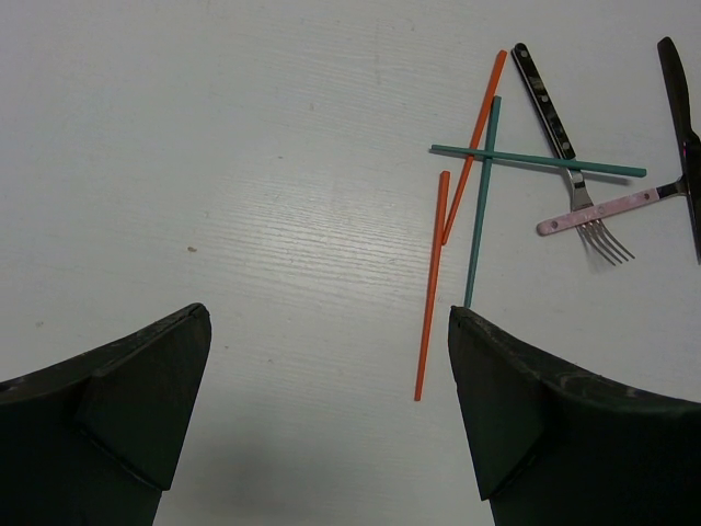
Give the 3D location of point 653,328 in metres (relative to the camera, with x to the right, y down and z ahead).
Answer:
(0.268, 0.052, 0.366)

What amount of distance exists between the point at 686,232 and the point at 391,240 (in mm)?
272

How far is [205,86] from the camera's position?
350mm

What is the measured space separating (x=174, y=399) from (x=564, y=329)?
332 mm

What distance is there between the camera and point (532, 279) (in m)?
0.36

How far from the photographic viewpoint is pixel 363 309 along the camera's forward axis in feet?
1.11

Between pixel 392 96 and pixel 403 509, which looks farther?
pixel 392 96

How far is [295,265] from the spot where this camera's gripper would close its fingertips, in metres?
0.19

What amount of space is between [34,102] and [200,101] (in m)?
0.13

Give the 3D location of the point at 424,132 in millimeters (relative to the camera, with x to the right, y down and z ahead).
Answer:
(70, -115, 366)

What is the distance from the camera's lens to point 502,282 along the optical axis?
1.167 ft

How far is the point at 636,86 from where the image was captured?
399 mm

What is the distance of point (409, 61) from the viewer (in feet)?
1.23

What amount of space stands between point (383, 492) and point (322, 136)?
0.28 metres

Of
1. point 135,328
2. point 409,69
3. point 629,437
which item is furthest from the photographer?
point 409,69

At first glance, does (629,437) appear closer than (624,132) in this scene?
Yes

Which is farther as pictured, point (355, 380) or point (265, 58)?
point (265, 58)

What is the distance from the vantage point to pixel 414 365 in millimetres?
338

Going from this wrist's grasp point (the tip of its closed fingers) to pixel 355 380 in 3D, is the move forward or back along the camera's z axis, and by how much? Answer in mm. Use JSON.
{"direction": "forward", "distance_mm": 181}

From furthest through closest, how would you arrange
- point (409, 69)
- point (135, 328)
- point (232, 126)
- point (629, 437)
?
point (409, 69)
point (232, 126)
point (135, 328)
point (629, 437)

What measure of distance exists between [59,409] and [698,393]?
0.46 m

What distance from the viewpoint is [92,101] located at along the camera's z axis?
0.34 meters

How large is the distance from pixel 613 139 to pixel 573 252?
0.12 m

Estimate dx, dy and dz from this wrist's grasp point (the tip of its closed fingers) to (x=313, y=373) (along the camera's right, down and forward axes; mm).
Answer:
(-16, 64, 178)

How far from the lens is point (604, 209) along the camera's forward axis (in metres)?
0.37

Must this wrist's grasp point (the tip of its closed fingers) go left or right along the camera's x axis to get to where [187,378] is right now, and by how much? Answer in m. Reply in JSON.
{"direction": "left", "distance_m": 0.041}

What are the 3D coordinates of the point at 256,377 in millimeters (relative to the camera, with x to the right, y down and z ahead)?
(-64, 83, 323)
